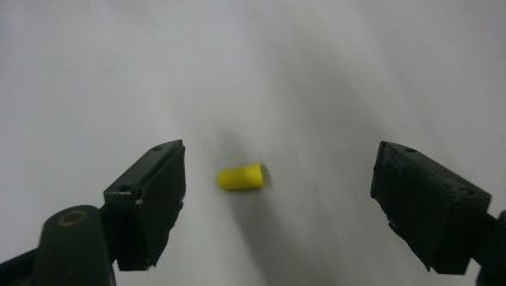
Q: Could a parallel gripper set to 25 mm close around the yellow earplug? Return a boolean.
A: True
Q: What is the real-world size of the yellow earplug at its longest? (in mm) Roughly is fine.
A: 24 mm.
